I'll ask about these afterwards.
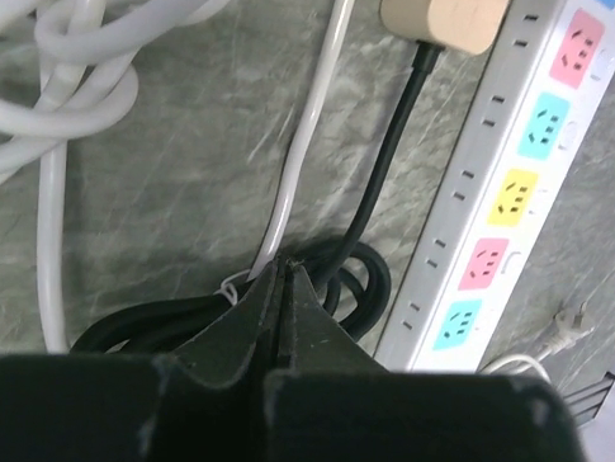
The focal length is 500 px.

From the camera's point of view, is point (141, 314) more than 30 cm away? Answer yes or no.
no
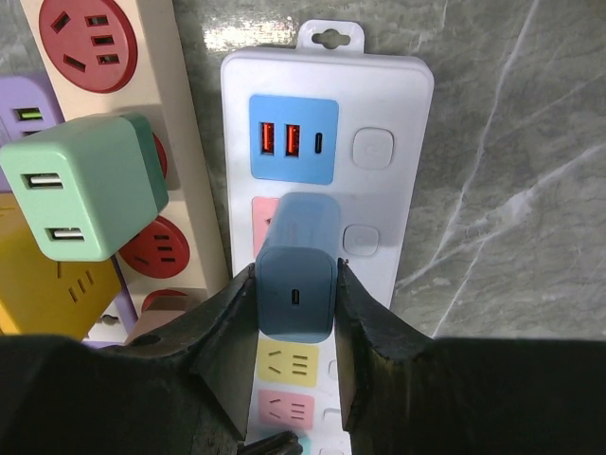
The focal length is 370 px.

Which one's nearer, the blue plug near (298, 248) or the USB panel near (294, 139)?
the blue plug
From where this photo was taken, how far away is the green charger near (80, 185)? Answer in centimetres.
10.8 cm
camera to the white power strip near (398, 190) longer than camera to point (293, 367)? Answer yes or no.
no
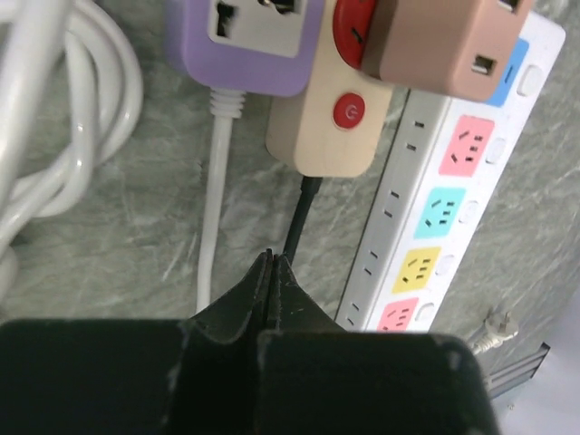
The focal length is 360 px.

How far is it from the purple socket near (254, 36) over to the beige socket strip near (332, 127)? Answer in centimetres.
5.0 cm
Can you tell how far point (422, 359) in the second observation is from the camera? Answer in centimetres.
4.1 cm
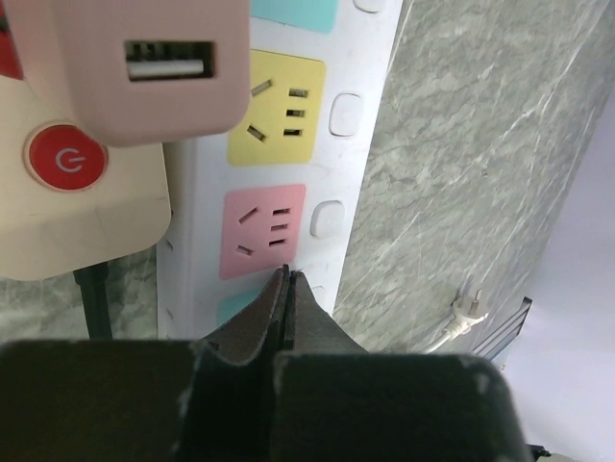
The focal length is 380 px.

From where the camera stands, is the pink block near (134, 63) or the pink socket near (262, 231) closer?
the pink block
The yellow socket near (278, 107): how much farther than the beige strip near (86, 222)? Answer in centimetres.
2.1 cm
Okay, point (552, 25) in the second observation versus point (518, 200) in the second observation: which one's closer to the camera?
point (552, 25) in the second observation
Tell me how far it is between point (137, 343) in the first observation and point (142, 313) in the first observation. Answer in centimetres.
1.1 cm
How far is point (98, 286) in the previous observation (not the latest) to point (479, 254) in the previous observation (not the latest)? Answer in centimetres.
31.7 cm
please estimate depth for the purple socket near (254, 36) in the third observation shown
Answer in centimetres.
11.9 cm
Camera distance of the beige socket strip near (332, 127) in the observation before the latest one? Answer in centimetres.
15.3 cm
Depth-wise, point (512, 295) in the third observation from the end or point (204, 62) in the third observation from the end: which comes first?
point (204, 62) in the third observation from the end
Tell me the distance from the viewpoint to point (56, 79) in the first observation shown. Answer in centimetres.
13.3 cm
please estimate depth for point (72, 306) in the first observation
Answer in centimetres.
19.2 cm
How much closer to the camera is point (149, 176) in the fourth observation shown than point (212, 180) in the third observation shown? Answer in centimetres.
5.5 cm
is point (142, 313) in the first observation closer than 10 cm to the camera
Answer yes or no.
no
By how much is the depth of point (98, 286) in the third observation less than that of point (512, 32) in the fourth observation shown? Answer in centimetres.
7.5 cm
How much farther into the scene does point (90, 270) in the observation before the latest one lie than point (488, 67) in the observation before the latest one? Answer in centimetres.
4.5 cm
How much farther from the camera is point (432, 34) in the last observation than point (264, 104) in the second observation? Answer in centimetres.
5.4 cm
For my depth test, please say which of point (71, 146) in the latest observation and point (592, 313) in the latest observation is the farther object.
point (592, 313) in the latest observation
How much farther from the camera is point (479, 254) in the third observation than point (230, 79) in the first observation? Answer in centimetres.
14.5 cm
